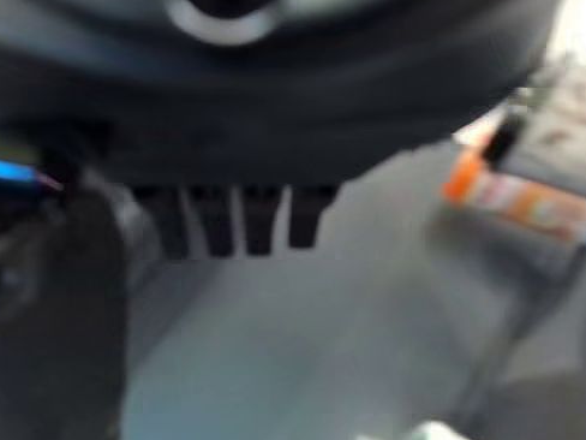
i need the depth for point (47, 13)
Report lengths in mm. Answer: about 41 mm
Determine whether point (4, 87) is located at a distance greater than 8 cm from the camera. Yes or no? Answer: no
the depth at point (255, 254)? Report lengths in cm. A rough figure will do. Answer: about 12 cm
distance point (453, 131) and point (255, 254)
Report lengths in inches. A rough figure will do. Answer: about 3 in
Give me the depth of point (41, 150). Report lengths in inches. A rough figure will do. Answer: about 2 in
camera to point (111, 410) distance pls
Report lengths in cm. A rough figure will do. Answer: about 8 cm
